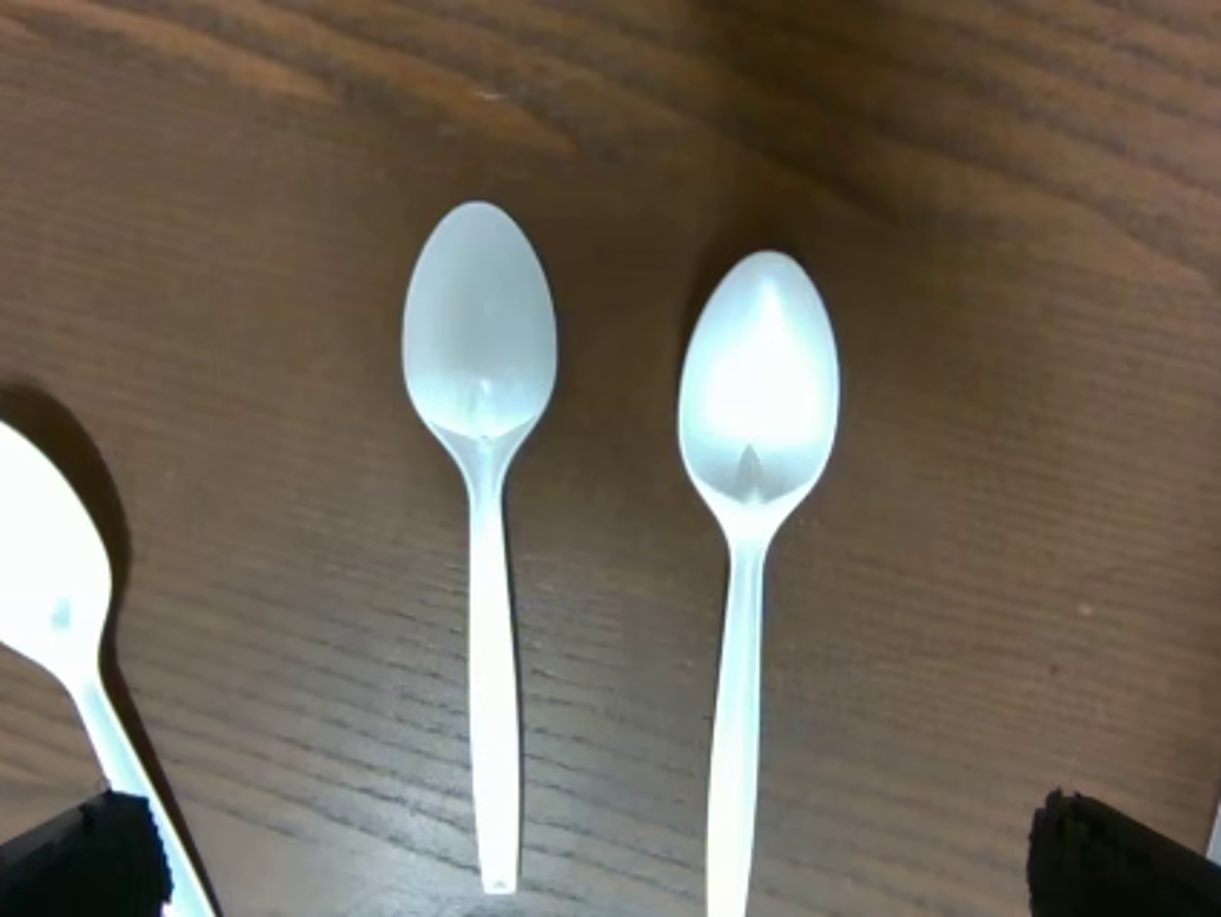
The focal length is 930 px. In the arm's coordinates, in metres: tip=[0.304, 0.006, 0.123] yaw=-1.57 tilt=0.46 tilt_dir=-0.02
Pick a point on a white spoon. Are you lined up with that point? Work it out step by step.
White spoon: pixel (477, 305)
Spot straight below the gripper: (572, 654)
Offset right in the image ~ -0.023 m
Offset up in the image ~ 0.085 m
Image right, in the arm's axes = (cos(yaw), sin(yaw)) = (cos(-1.57), sin(-1.57)) = (0.001, -1.000)
Image up, in the arm's axes = (-sin(yaw), cos(yaw)) = (1.000, 0.001)
Move = offset right * image right + offset up * image up = -0.023 * (0.001, -1.000) + 0.085 * (1.000, 0.001) = (0.085, 0.023) m
New position = tip + move = (0.304, 0.006) + (0.085, 0.023) = (0.389, 0.029) m
Length of the move = sqrt(0.085**2 + 0.023**2) = 0.088 m
Lined up (within 0.02 m)? 0.088 >= 0.02, so no
